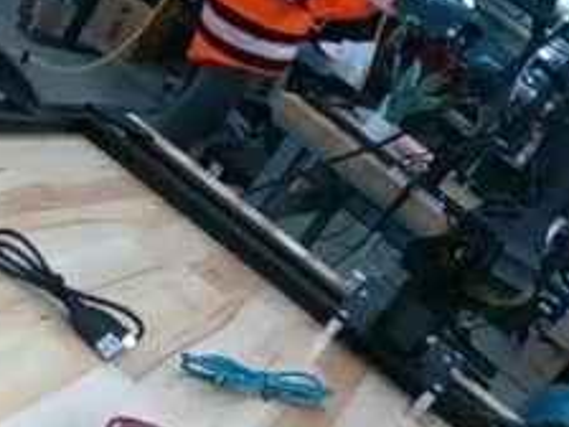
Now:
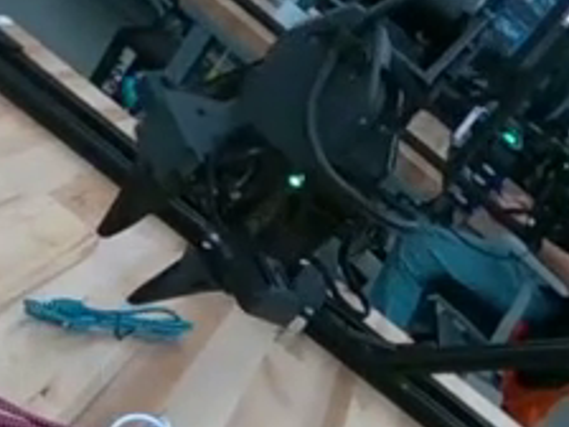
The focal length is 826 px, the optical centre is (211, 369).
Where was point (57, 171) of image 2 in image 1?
[192, 247]
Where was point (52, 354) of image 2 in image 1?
[206, 408]
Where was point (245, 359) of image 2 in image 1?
out of view
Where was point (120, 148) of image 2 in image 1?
[247, 229]
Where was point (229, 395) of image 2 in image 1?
out of view
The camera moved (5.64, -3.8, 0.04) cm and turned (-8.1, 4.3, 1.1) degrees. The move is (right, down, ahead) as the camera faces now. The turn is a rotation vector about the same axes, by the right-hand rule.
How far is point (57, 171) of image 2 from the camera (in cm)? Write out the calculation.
In image 1: (192, 247)
Lens distortion: small
Without the rotation = (192, 247) rotated by (8.1, -4.3, -1.1) degrees = (124, 124)
Disparity in x = 124 - 57 = 67 px
Pixels from centre = 124 - 211 = -87 px
Depth = (focal length × move right - pixels from centre × move ahead) / disparity = (826 × 5.64 - (-87) × 0.04) / 67 = (4658.64 - (-3.48)) / 67 = 4662.12 / 67 = 69.6 cm
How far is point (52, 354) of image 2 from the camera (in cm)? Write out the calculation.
In image 1: (206, 408)
Lens distortion: small
Without the rotation = (206, 408) rotated by (8.1, -4.3, -1.1) degrees = (143, 292)
Disparity in x = 143 - 52 = 91 px
Pixels from centre = 143 - 211 = -68 px
Depth = (focal length × move right - pixels from centre × move ahead) / disparity = (826 × 5.64 - (-68) × 0.04) / 91 = (4658.64 - (-2.72)) / 91 = 4661.36 / 91 = 51.2 cm
